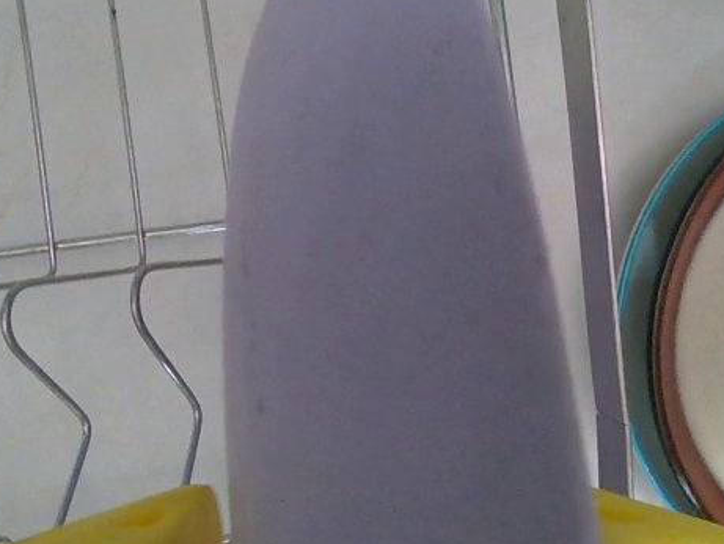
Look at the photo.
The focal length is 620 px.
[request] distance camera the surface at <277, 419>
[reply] 62 millimeters
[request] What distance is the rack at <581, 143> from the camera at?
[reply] 240 millimeters
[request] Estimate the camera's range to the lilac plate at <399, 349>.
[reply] 56 millimeters
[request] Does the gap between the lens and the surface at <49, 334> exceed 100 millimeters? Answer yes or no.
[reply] yes
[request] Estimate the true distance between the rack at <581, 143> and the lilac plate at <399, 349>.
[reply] 209 millimeters
